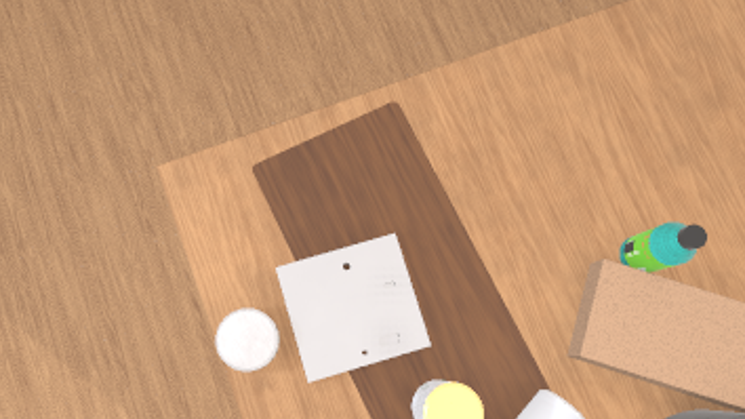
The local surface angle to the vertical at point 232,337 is 90°.
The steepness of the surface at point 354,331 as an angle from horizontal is 0°.
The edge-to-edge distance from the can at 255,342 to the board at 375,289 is 0.8 inches.
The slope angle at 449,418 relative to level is 0°.
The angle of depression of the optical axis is 75°.
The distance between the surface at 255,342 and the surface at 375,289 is 7.2 inches.
